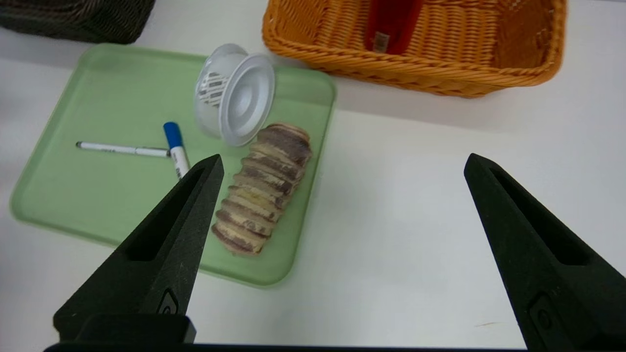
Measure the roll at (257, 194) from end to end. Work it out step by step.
Actual span ≈ 15.1 cm
Edge pixels: (227, 249), (295, 127)
Span in the image = √((295 − 227)² + (249 − 127)²) = 140 px
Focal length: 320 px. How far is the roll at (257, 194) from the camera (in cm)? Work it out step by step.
Distance = focal length × actual span ÷ span in the image = 320 × 15.1 ÷ 140 = 34.5 cm
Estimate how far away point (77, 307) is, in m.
0.060
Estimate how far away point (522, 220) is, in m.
0.084
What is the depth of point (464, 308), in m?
0.314
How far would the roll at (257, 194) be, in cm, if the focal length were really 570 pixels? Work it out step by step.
Distance = focal length × actual span ÷ span in the image = 570 × 15.1 ÷ 140 = 61.5 cm
